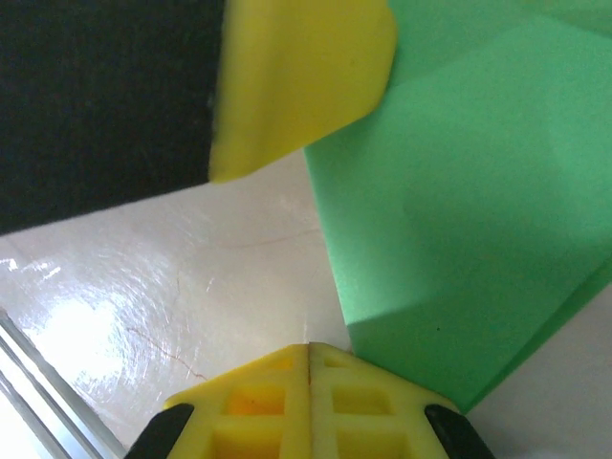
Prompt: Quick one: the point at (335, 263) or the point at (460, 98), which is farther out from the camera?
Response: The point at (335, 263).

Prompt: which one closer to camera, the point at (83, 396) or the point at (474, 208)?
Response: The point at (474, 208).

Prompt: camera to the point at (513, 291) distance pls
(Unit: m) No need to be exact.
Response: Roughly 0.07 m.

Prompt: Depth estimate for the point at (354, 133), please. (Unit: m) No need to be exact.
Response: Roughly 0.08 m.

Prompt: How far does the point at (484, 203) lie from the point of view of this shot in m? No need to be exact.
Response: Roughly 0.07 m.

Prompt: Quick check: how far is the point at (354, 133) from the point at (335, 263) in m? No need to be exact.
Response: Roughly 0.03 m.

